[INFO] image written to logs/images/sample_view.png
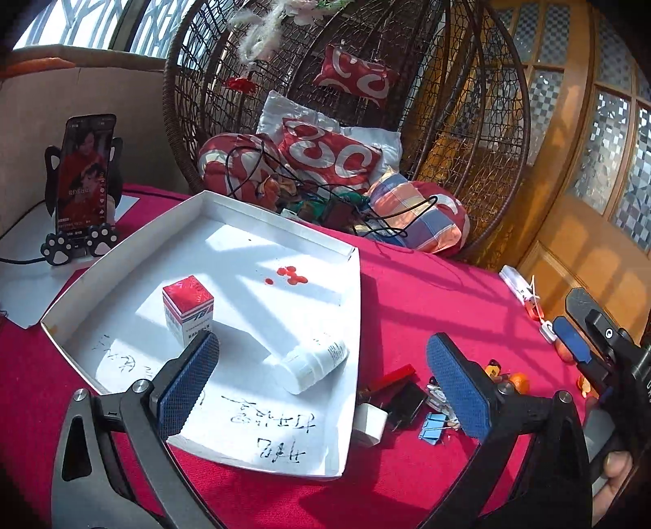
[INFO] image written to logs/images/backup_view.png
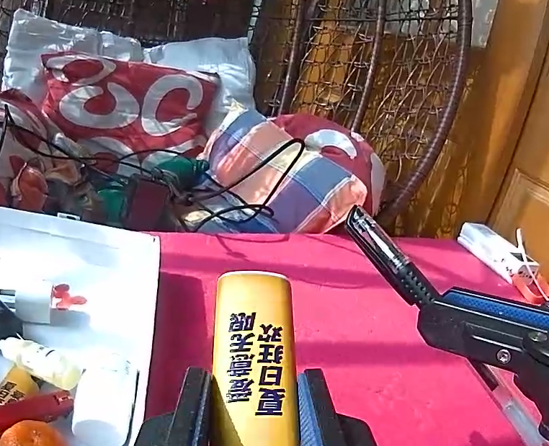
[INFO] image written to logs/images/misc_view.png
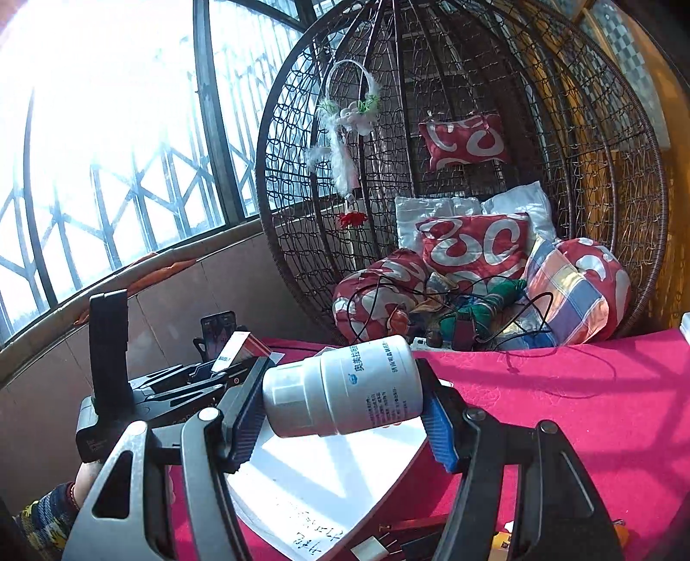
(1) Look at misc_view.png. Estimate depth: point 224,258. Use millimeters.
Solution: 662
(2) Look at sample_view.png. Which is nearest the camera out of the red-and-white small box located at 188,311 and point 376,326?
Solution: red-and-white small box located at 188,311
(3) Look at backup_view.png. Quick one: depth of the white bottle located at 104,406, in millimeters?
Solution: 215
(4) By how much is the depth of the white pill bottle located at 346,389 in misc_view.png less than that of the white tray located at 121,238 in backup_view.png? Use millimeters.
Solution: 307
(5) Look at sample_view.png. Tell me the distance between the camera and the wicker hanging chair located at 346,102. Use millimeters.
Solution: 892
